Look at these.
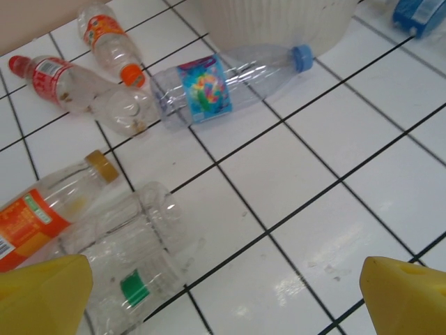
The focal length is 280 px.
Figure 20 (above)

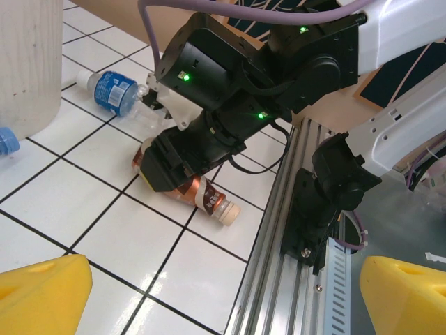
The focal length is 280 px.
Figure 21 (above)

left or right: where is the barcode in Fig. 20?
Right.
